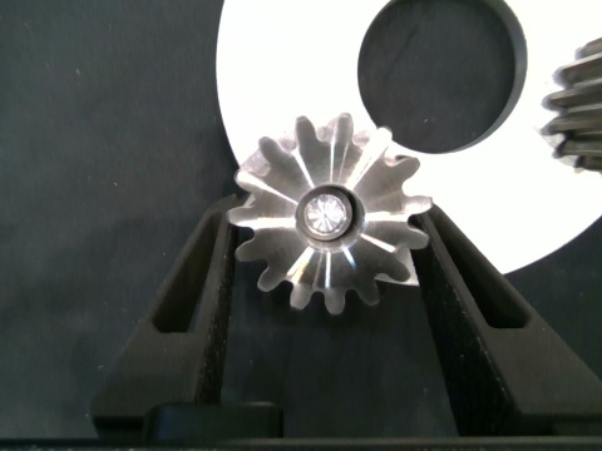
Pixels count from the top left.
distance from the larger gear at x=330, y=214 to the spot at x=311, y=100 is roughly 0.047 m
distance from the spot at x=378, y=366 to the spot at x=84, y=30 is roughly 0.157 m
distance from the spot at x=516, y=34 to the spot at x=169, y=127 is roughly 0.114 m
distance from the spot at x=270, y=118 to the spot at x=103, y=395 is roughly 0.092 m
The scene depth at the spot at x=378, y=366 is 0.151 m.
From the lens, the larger gear at x=330, y=214 is about 0.098 m away.
